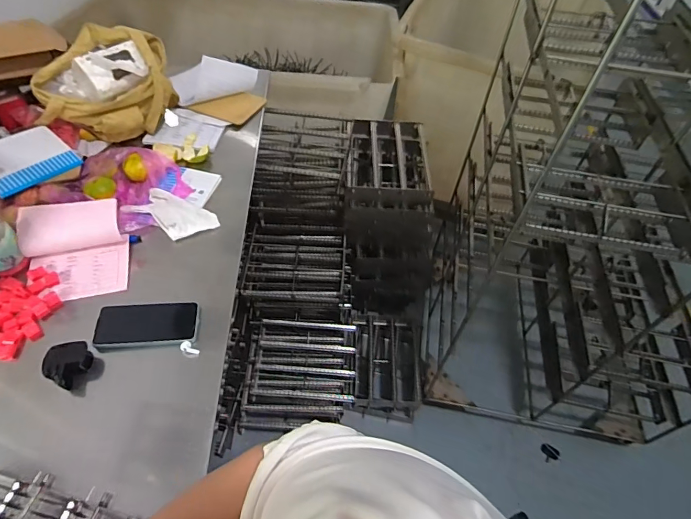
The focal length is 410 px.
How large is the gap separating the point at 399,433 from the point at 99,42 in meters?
1.40

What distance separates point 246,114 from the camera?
1.07 m

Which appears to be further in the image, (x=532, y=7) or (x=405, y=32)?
(x=405, y=32)

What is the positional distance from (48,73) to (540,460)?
5.778 ft

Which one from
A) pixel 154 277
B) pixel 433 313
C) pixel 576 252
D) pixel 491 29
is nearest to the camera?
pixel 154 277

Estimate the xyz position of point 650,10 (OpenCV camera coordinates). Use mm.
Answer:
(698, -568, 955)

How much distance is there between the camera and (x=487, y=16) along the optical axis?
2.26 metres

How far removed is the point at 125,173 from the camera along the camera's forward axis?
0.88 metres

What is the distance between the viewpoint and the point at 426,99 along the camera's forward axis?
149.9 centimetres

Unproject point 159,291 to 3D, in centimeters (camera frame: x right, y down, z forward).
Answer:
(-35.5, 6.0, 77.7)

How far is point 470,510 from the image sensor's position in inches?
8.48

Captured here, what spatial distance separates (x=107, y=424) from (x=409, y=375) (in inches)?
37.57

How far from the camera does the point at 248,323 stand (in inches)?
52.27

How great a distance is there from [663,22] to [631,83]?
0.18 m

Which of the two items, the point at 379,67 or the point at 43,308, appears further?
the point at 379,67

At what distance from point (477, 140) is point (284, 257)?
2.370 feet

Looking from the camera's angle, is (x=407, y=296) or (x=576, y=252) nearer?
(x=576, y=252)

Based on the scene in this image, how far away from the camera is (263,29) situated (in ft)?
5.93

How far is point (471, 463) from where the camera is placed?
4.627 ft

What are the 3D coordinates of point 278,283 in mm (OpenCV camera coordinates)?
(-212, 76, 1291)

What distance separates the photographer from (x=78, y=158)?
87.5cm

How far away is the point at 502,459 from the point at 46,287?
4.666ft

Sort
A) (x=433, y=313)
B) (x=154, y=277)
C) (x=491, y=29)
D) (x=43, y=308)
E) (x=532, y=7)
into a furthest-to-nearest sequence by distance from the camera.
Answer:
(x=491, y=29) > (x=433, y=313) > (x=532, y=7) > (x=154, y=277) > (x=43, y=308)
